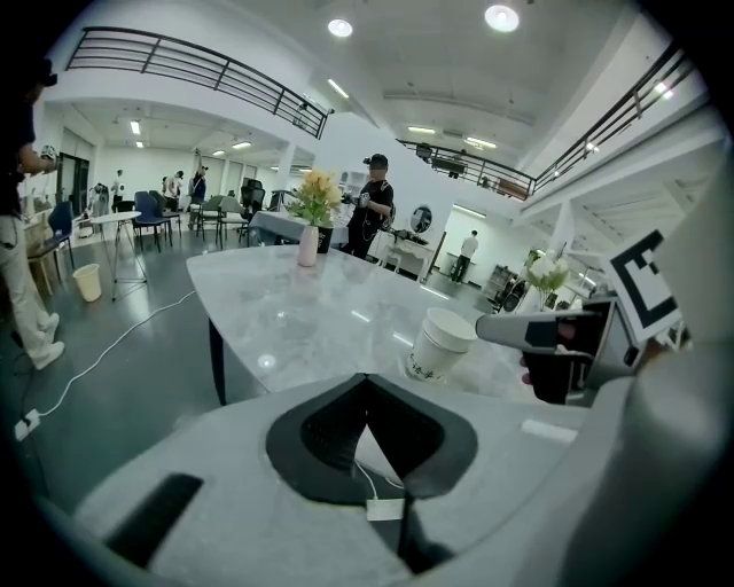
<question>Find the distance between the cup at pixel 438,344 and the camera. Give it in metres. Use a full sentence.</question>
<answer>The cup at pixel 438,344 has a depth from the camera of 0.185 m.</answer>
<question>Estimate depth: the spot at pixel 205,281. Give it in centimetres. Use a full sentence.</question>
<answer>The distance from the camera to the spot at pixel 205,281 is 27.6 cm.</answer>
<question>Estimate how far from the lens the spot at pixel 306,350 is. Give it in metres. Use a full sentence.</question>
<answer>The z-distance from the camera to the spot at pixel 306,350 is 0.227 m.</answer>
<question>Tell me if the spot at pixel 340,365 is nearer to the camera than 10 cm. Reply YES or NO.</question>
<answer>NO.</answer>
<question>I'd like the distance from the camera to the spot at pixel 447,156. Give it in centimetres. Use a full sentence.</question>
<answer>The distance from the camera to the spot at pixel 447,156 is 348.0 cm.</answer>
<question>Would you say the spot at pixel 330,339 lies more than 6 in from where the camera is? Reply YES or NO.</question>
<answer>YES.</answer>
